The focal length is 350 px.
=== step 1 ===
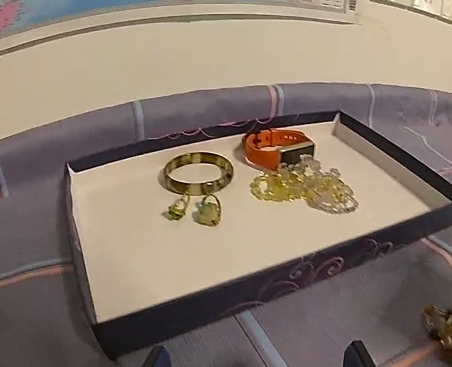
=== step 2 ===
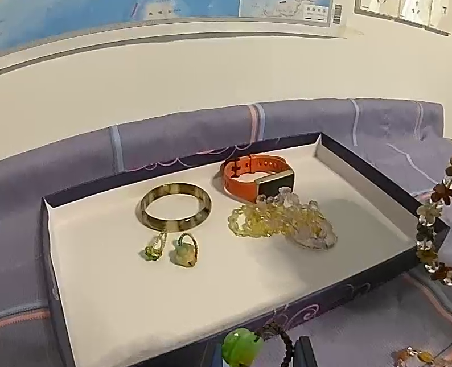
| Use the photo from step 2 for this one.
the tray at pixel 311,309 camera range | 200 mm. |
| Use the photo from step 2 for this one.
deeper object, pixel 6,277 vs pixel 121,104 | Pixel 121,104. |
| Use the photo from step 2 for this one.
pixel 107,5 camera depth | 310 mm. |
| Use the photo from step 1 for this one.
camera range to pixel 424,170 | 292 mm. |
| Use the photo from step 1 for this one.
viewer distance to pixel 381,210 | 276 mm. |
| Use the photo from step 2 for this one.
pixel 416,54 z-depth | 518 mm. |
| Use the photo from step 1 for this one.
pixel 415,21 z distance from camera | 479 mm. |
